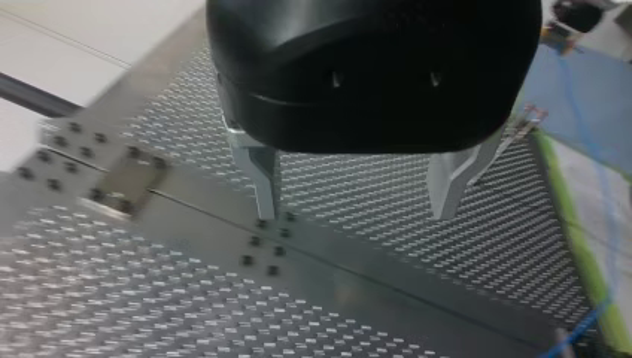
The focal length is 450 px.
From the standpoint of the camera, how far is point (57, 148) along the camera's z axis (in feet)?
1.624

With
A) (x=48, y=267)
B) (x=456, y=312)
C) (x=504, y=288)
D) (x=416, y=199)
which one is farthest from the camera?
(x=416, y=199)

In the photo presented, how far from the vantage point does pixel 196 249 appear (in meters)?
0.476

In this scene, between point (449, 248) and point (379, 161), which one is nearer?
point (449, 248)

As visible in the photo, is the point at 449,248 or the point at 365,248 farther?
the point at 449,248

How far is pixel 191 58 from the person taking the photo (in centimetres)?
73.1

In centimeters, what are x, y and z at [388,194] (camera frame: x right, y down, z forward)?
(10.2, 0.2, 68.7)

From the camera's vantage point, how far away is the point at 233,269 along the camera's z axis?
47.8cm

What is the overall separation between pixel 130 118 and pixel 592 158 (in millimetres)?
1117

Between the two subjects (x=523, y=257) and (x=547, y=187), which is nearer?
(x=523, y=257)

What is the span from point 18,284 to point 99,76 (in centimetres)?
37.0

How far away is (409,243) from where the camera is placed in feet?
2.052

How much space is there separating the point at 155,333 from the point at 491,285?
0.450m

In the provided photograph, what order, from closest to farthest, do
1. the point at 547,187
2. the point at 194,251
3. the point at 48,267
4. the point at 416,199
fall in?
1. the point at 48,267
2. the point at 194,251
3. the point at 416,199
4. the point at 547,187

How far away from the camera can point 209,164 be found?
57.4 cm

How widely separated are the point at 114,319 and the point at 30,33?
0.497 metres

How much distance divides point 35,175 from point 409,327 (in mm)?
431

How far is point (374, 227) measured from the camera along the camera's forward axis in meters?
0.622

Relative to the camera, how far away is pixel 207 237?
492mm

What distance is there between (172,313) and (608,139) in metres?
1.318

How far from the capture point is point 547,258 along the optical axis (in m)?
0.742

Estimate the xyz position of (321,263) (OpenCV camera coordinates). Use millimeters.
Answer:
(0, 83, 534)

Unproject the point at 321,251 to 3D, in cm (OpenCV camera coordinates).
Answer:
(0.0, 7.0, 54.9)
